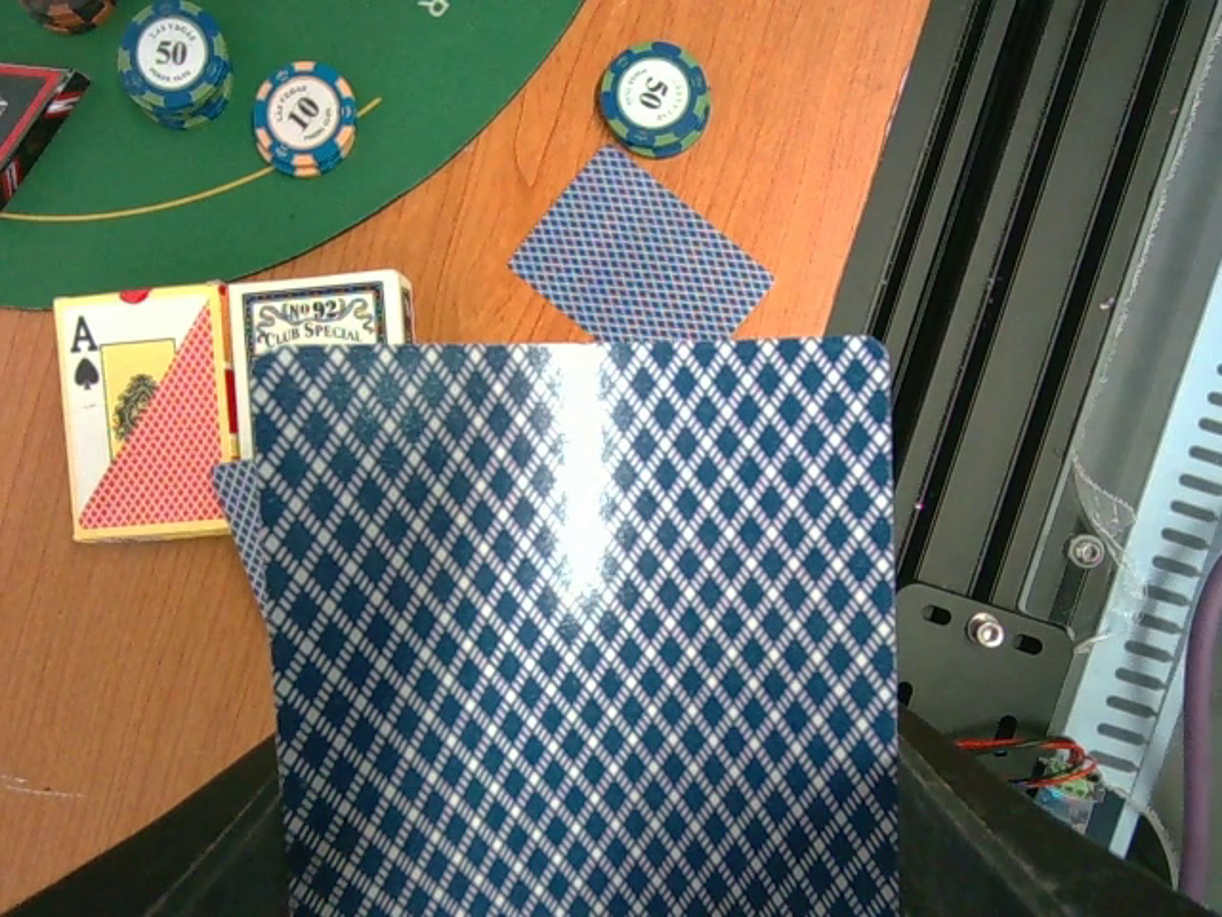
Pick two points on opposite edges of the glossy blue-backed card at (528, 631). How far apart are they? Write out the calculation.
True span: about 5.8 cm
Edge pixels: (272, 636), (895, 625)
Span in the image = sqrt((895 - 272)^2 + (636 - 625)^2) = 623 px
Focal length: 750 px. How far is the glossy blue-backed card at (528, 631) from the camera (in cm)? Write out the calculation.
Depth = focal length * true span / span in the image = 750 * 5.8 / 623 = 7.0 cm
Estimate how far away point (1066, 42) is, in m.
0.282
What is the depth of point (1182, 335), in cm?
27.9
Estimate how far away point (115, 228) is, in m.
0.295
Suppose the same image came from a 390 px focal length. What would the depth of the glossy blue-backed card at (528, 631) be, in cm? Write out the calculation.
Depth = focal length * true span / span in the image = 390 * 5.8 / 623 = 3.6 cm
